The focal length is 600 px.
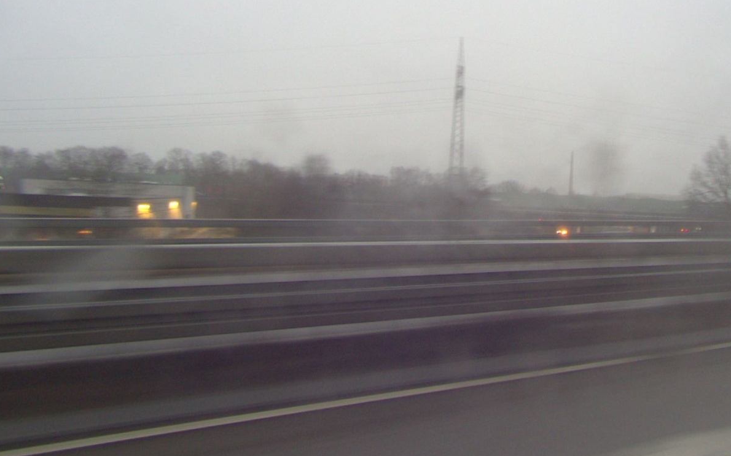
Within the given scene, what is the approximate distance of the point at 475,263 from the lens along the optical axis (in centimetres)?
702

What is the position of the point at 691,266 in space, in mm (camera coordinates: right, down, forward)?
(4818, 546, 8582)

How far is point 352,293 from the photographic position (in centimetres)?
591

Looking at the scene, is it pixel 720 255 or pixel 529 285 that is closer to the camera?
pixel 529 285

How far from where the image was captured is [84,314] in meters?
4.88

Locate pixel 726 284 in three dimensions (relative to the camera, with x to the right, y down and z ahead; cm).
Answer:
(515, 78, 827)

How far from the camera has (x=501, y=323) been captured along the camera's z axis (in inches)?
289

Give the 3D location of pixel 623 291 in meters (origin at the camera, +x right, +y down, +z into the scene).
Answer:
(3.31, 0.78, 7.52)

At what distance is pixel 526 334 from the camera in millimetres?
6479

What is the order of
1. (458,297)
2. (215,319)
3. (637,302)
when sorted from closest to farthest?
(215,319) < (458,297) < (637,302)

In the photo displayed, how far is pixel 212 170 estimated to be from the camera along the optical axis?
5780 cm

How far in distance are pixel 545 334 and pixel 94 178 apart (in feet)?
127

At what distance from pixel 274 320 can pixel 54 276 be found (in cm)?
178

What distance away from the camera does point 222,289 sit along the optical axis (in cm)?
559

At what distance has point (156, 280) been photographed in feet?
18.9

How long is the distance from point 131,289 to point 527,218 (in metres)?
15.5

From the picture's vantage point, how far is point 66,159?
40642 mm

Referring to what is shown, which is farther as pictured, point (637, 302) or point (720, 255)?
point (720, 255)

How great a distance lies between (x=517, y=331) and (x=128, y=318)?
3864 mm

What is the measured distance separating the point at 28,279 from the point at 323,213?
36.5 ft

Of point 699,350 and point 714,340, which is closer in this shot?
point 699,350

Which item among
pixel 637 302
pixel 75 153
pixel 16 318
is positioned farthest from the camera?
pixel 75 153

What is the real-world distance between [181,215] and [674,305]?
10618 millimetres
